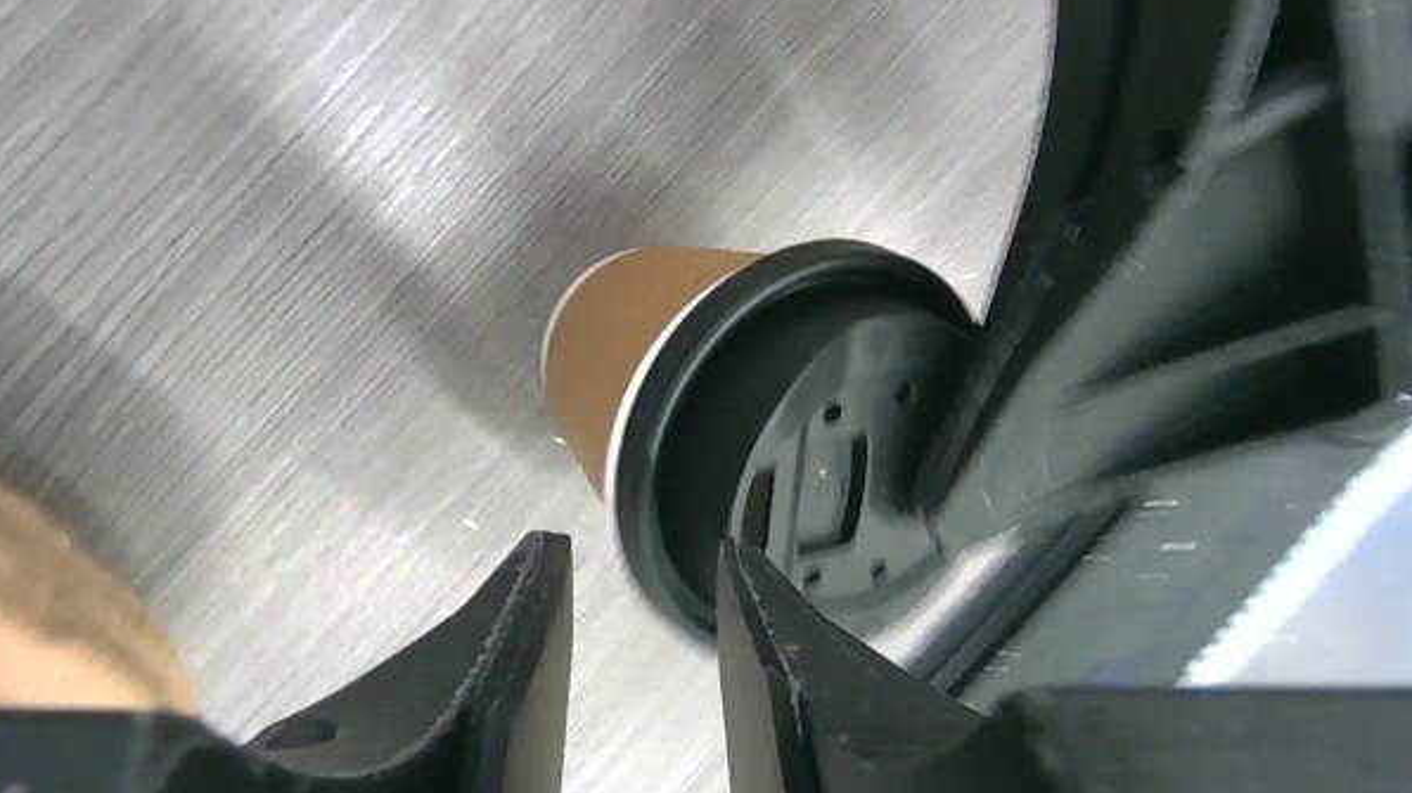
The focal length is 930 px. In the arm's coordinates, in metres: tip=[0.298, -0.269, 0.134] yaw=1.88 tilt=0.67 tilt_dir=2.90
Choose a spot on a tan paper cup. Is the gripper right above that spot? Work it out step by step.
Tan paper cup: at (15, 623)
Where the gripper would land: (479, 382)
Error right in the image ≈ -0.098 m
Error up in the image ≈ -0.017 m
Image right, in the arm's axes = (cos(yaw), sin(yaw)) = (cos(1.88), sin(1.88)) = (-0.304, 0.953)
Image up, in the arm's axes = (-sin(yaw), cos(yaw)) = (-0.953, -0.304)
Move = error right · image right + error up · image up = -0.098 · (-0.304, 0.953) + (-0.017) · (-0.953, -0.304) = (0.046, -0.088) m
New position = tip + move = (0.298, -0.269) + (0.046, -0.088) = (0.344, -0.357) m
Distance to move = √(0.046² + (-0.088)²) = 0.099 m
Lined up (within 0.02 m)? 0.099 ≥ 0.02, so no
